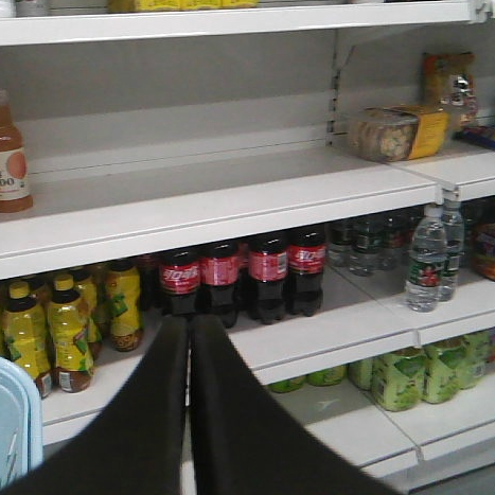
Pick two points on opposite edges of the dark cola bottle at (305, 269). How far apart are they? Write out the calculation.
Physical size ≈ 6.8 cm
Endpoints: (288, 269), (322, 270)
Size in pixels = √((322 - 288)² + (270 - 269)²) = 34 px
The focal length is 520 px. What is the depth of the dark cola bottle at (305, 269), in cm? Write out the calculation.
Distance from the camera = focal length × physical size / size in pixels = 520 × 6.8 / 34 = 104.0 cm
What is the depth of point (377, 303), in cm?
113.1
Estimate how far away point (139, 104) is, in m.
1.06
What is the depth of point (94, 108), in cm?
103.5
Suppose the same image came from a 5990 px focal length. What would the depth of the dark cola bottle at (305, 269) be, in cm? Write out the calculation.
Distance from the camera = focal length × physical size / size in pixels = 5990 × 6.8 / 34 = 1198.0 cm
